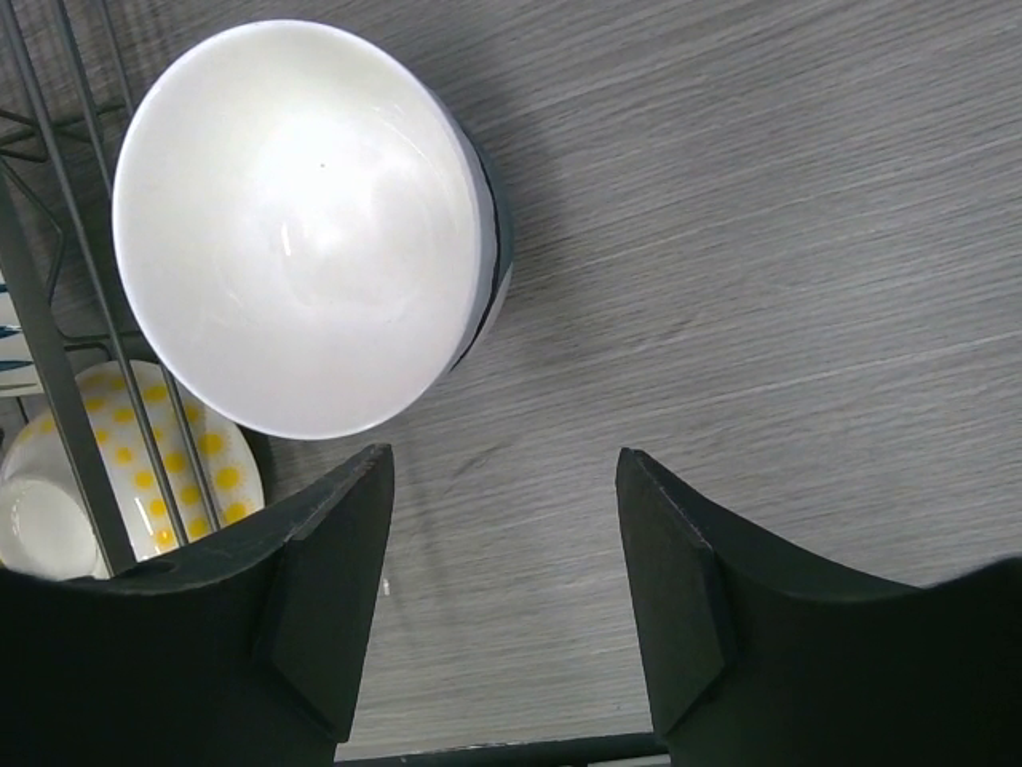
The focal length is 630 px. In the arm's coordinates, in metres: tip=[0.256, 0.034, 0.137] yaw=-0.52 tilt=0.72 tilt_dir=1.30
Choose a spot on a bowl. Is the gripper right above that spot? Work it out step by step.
Bowl: at (304, 198)
Where the gripper would land: (568, 374)
Offset right in the image ≈ -0.093 m
Offset up in the image ≈ 0.069 m
Image right, in the arm's axes = (cos(yaw), sin(yaw)) = (cos(-0.52), sin(-0.52)) = (0.868, -0.497)
Image up, in the arm's axes = (-sin(yaw), cos(yaw)) = (0.497, 0.868)
Move = offset right · image right + offset up · image up = -0.093 · (0.868, -0.497) + 0.069 · (0.497, 0.868) = (-0.046, 0.106) m
Target = tip + move = (0.256, 0.034) + (-0.046, 0.106) = (0.210, 0.140) m
Length of the move = √((-0.046)² + 0.106²) = 0.116 m
Lined up (within 0.02 m)? 0.116 ≥ 0.02, so no
